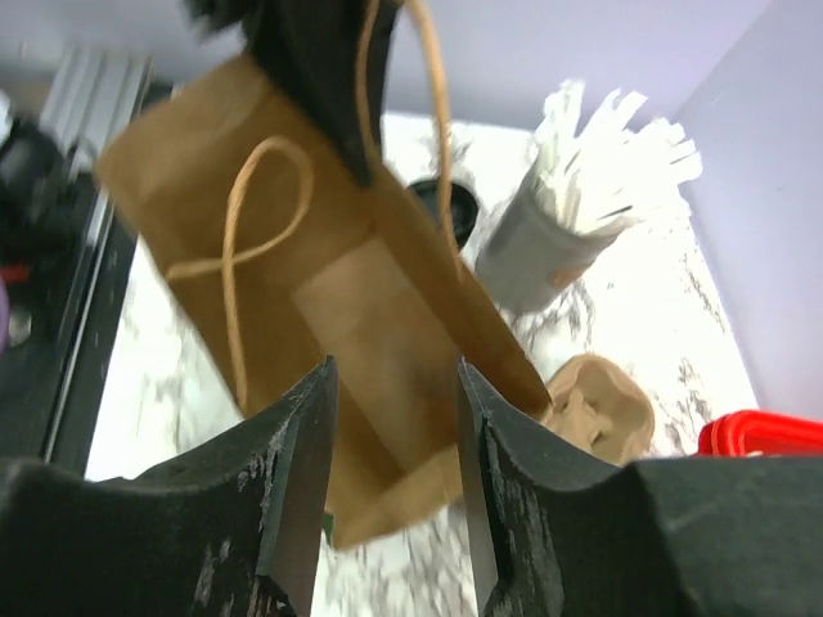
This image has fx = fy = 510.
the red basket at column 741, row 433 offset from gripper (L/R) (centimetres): right: 19.6
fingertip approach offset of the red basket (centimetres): 5.0
